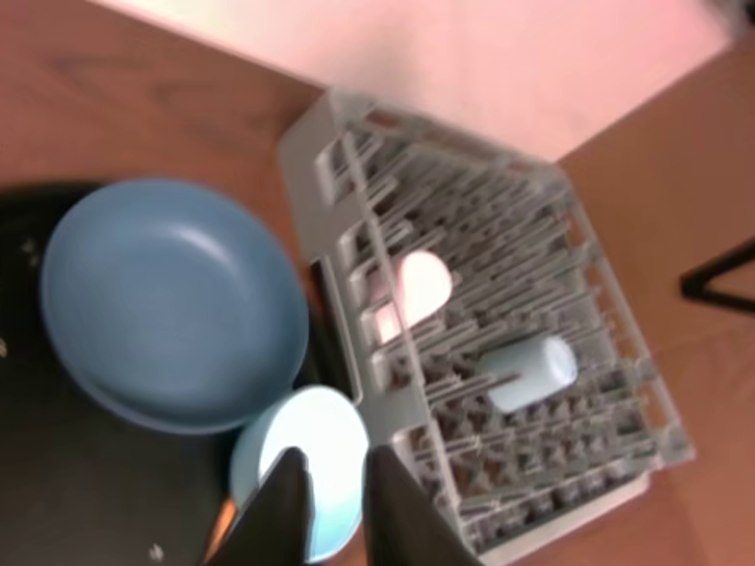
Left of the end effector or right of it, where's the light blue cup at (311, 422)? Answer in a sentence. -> With the gripper as reference, the light blue cup at (311, 422) sits to the left.
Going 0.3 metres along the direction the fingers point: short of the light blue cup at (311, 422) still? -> no
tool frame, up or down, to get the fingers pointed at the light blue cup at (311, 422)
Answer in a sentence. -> In gripper coordinates, the vertical direction toward the light blue cup at (311, 422) is down.
